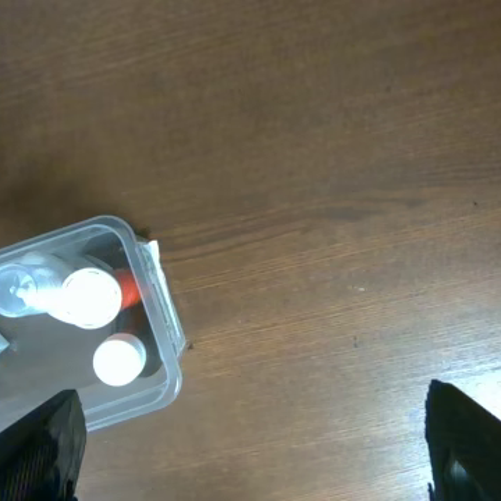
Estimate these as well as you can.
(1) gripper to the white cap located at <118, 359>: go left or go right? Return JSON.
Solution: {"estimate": "left"}
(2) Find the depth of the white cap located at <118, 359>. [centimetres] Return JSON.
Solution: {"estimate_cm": 28.0}
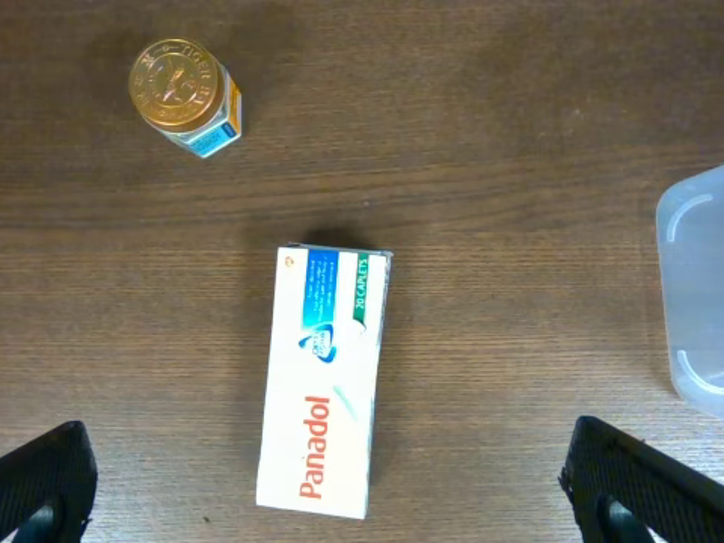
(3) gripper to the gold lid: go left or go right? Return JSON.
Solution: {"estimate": "left"}
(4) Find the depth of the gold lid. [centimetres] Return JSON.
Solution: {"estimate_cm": 20.7}
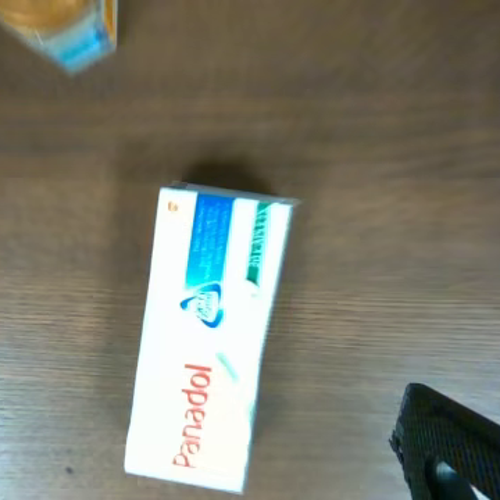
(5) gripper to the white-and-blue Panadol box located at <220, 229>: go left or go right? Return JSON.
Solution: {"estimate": "right"}
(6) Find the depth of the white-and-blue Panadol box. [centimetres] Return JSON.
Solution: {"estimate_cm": 17.0}
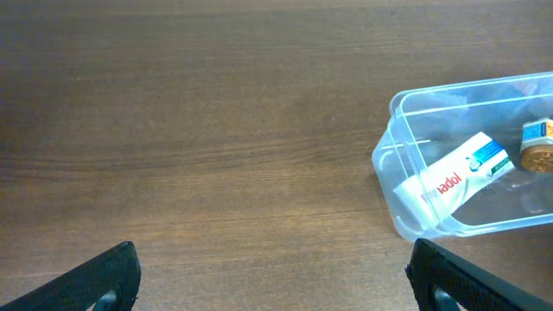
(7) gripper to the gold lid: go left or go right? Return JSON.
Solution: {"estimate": "right"}
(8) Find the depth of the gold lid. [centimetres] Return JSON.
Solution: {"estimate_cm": 32.0}
